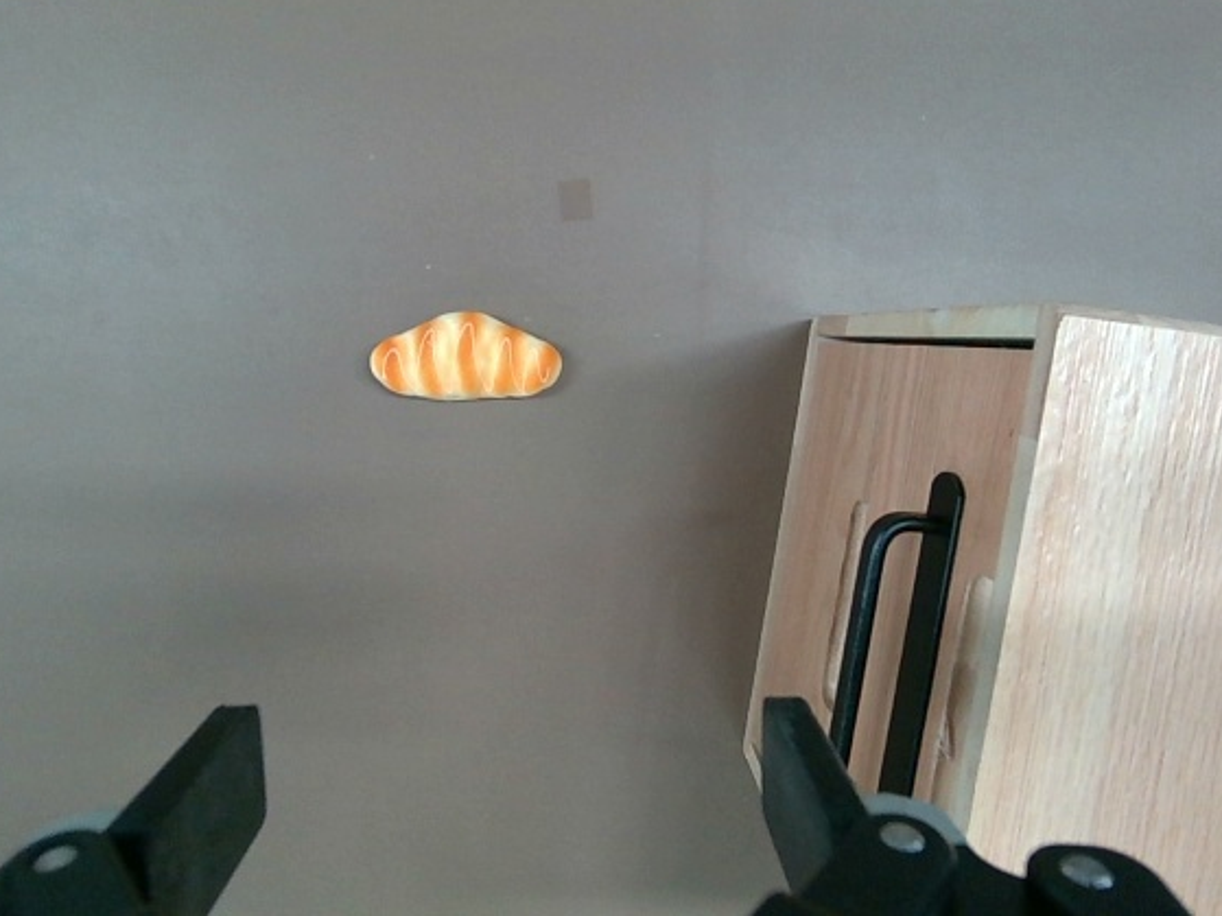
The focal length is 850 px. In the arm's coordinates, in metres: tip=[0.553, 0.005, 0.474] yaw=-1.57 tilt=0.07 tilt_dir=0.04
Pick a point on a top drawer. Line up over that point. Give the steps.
Top drawer: at (984, 621)
Spot straight below the gripper: (553, 414)
Offset right in the image ≈ 0.175 m
Offset up in the image ≈ -0.051 m
Image right, in the arm's axes = (cos(yaw), sin(yaw)) = (cos(-1.57), sin(-1.57)) = (0.001, -1.000)
Image up, in the arm's axes = (-sin(yaw), cos(yaw)) = (1.000, 0.001)
Move = offset right × image right + offset up × image up = 0.175 × (0.001, -1.000) + (-0.051) × (1.000, 0.001) = (-0.051, -0.175) m
Target = tip + move = (0.553, 0.005) + (-0.051, -0.175) = (0.502, -0.170) m
Distance to move = √((-0.051)² + (-0.175)²) = 0.182 m
Lined up already (within 0.02 m)? 0.182 ≥ 0.02, so no
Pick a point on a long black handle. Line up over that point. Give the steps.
Long black handle: at (934, 613)
Spot straight below the gripper: (553, 414)
Offset right in the image ≈ 0.171 m
Offset up in the image ≈ -0.061 m
Image right, in the arm's axes = (cos(yaw), sin(yaw)) = (cos(-1.57), sin(-1.57)) = (0.001, -1.000)
Image up, in the arm's axes = (-sin(yaw), cos(yaw)) = (1.000, 0.001)
Move = offset right × image right + offset up × image up = 0.171 × (0.001, -1.000) + (-0.061) × (1.000, 0.001) = (-0.061, -0.171) m
Target = tip + move = (0.553, 0.005) + (-0.061, -0.171) = (0.492, -0.166) m
Distance to move = √((-0.061)² + (-0.171)²) = 0.182 m
Lined up already (within 0.02 m)? 0.182 ≥ 0.02, so no
